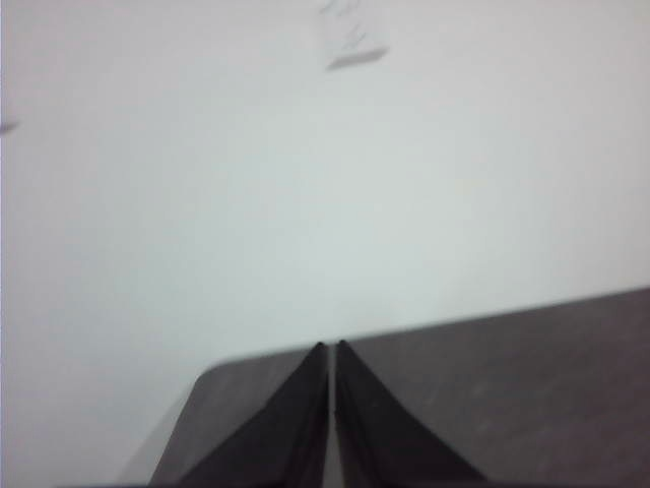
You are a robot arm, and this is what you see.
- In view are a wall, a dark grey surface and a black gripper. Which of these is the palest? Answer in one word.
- Wall
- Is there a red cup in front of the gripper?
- No, there isn't one.
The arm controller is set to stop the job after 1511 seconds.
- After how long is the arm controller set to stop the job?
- 1511 seconds
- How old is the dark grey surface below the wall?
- Can't tell from the photo.
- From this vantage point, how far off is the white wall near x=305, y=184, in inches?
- About 28.8in.
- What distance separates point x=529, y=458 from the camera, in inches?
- About 20.1in.
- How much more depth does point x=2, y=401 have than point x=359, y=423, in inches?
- About 27.3in.
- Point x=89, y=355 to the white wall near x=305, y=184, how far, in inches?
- About 17.9in.
